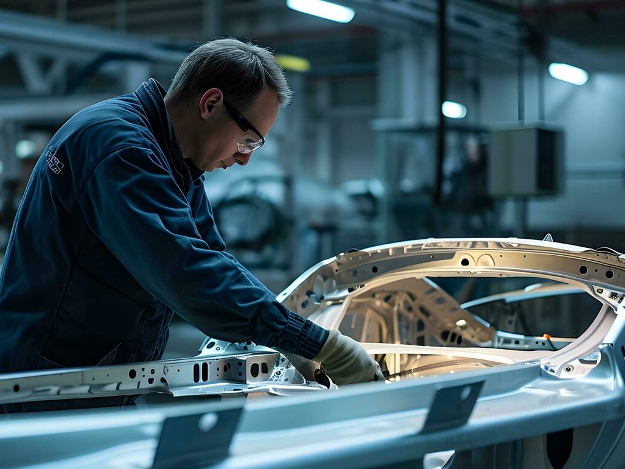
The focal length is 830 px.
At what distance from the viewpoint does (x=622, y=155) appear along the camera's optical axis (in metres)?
11.4

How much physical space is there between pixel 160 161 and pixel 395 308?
1.46 m

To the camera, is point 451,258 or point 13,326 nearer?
point 13,326

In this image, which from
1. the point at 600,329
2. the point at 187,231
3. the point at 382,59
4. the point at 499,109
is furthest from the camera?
the point at 499,109

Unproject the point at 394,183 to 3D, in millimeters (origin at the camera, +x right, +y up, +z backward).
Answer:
(910, 571, -9277)

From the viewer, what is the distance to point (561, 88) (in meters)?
11.9

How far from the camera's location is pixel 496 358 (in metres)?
2.60

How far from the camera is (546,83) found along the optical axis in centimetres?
1207

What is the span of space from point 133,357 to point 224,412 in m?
0.79

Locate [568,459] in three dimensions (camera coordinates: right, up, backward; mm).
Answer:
(587, -516, -1931)

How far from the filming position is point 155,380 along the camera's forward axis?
6.74 feet

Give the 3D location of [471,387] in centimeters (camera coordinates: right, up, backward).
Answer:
(30, -29, -159)

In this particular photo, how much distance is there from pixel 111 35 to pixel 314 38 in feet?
18.2

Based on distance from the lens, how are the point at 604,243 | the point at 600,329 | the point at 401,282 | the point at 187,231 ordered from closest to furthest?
the point at 187,231, the point at 600,329, the point at 401,282, the point at 604,243

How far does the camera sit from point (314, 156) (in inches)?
640

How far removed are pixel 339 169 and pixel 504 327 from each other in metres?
12.7

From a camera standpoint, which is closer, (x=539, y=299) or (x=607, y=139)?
(x=539, y=299)

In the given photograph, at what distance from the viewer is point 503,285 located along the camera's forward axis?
303 inches

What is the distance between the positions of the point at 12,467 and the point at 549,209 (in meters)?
11.1

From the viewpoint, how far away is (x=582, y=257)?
7.77 ft

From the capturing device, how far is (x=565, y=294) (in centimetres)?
347

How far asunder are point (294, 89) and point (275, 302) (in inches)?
430
